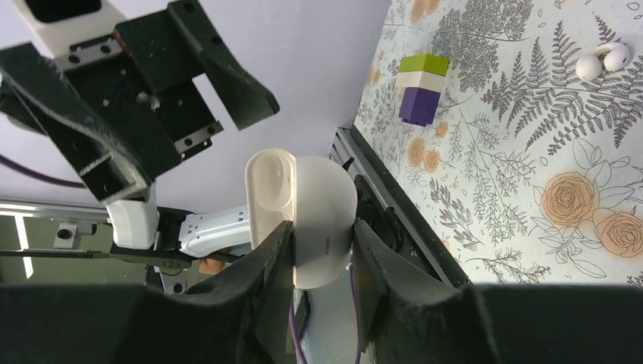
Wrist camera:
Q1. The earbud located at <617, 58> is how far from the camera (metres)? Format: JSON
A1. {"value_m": 0.205}

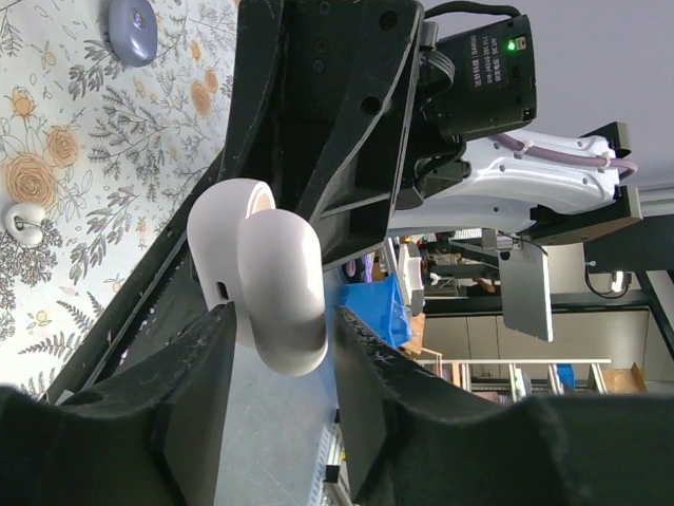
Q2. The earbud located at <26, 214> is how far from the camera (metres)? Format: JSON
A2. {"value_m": 0.297}

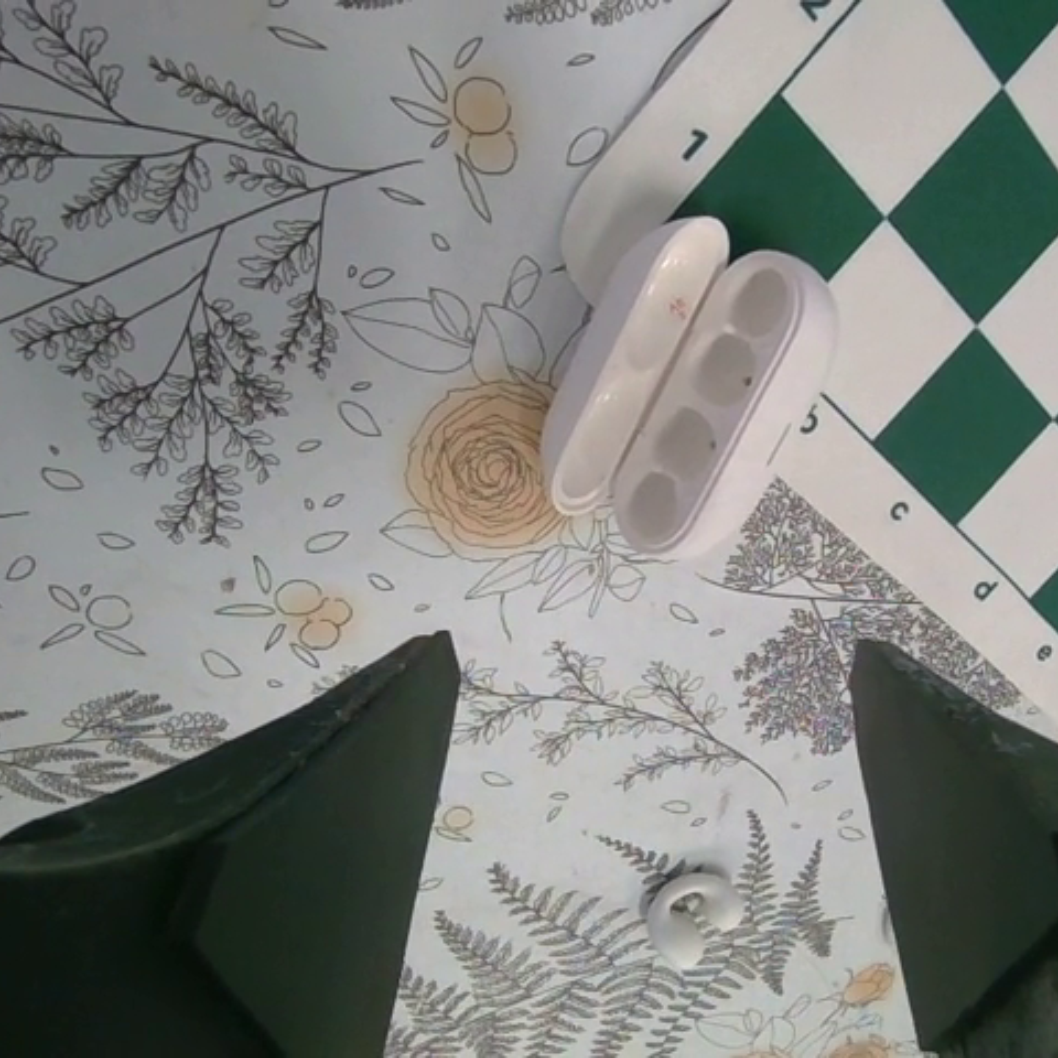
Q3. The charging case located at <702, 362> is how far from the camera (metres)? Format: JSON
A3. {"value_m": 0.192}

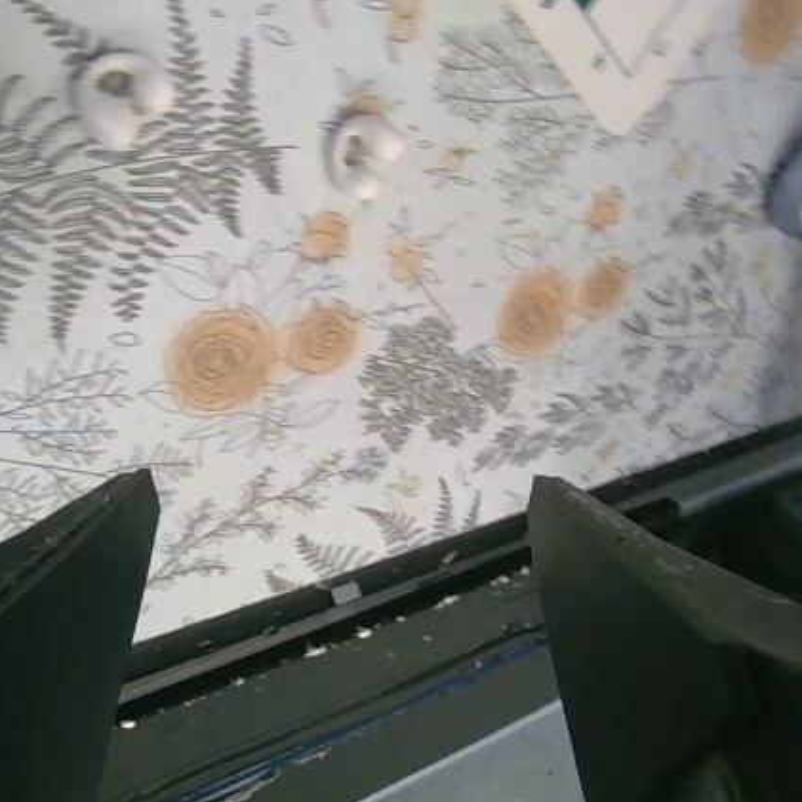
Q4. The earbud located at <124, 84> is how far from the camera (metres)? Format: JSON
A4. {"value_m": 0.229}

